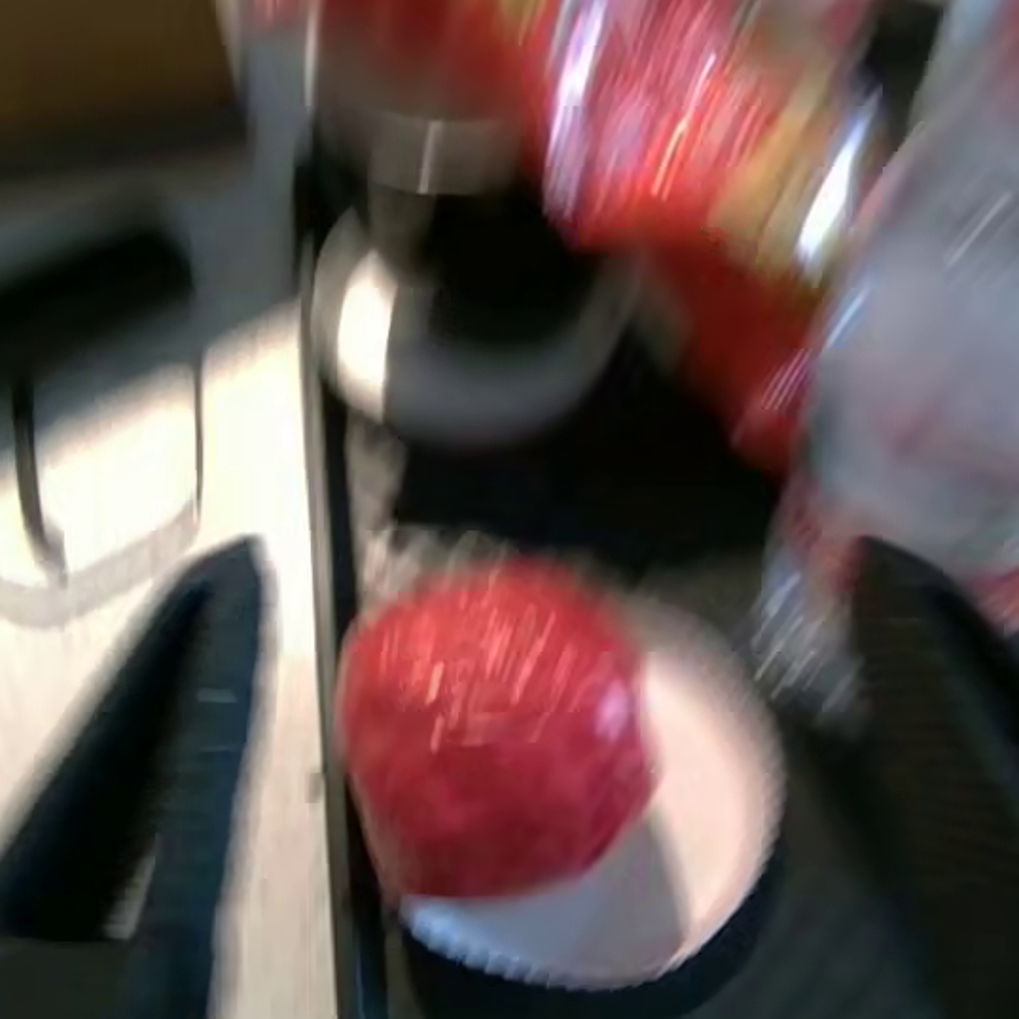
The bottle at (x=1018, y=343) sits 20.7cm from the camera.
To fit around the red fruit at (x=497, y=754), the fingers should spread 6.7cm.
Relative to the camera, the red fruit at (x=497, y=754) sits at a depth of 26.4cm.
